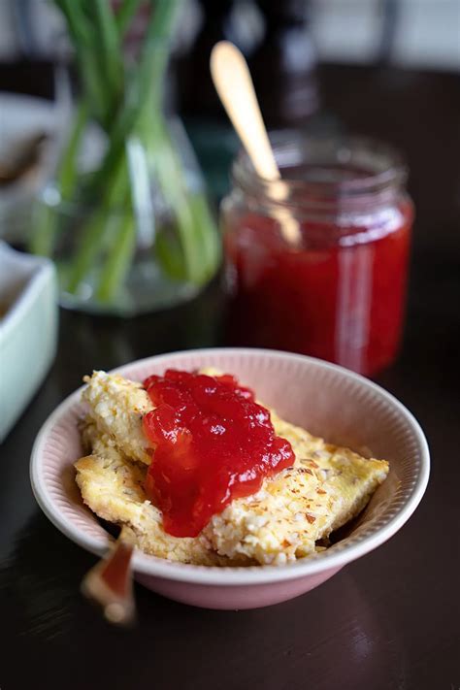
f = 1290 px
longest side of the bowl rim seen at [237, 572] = 5.2 inches.
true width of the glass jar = 3.4 inches.
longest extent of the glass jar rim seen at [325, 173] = 3.4 inches.
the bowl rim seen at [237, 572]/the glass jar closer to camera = The bowl rim.
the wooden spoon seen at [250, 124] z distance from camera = 24.3 inches.
